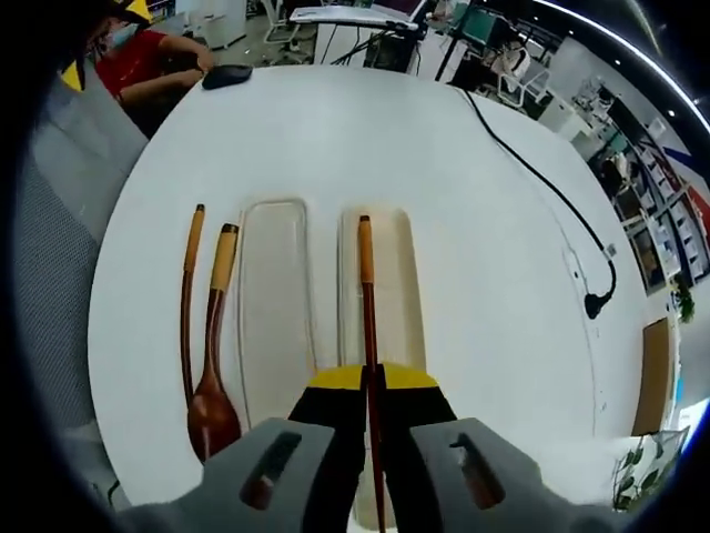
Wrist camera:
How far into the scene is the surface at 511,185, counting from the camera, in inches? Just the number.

11.0

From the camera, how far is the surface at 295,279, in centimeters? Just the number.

16.1

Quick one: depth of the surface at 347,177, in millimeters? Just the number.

214

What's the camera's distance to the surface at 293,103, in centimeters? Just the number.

26.1

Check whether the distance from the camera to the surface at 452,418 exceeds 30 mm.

Yes

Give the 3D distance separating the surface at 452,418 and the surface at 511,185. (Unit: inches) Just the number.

12.7

